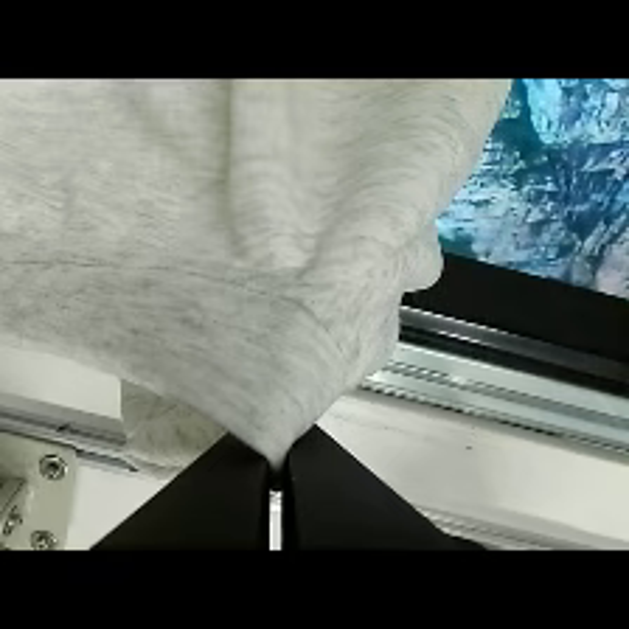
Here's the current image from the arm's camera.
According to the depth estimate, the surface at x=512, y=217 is 38.2 centimeters from the camera.
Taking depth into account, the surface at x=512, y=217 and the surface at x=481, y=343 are 8.4 centimeters apart.
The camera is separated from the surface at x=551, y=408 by 43.3 centimeters.
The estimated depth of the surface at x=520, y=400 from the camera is 43.3 centimeters.
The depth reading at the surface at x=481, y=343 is 41.9 centimeters.
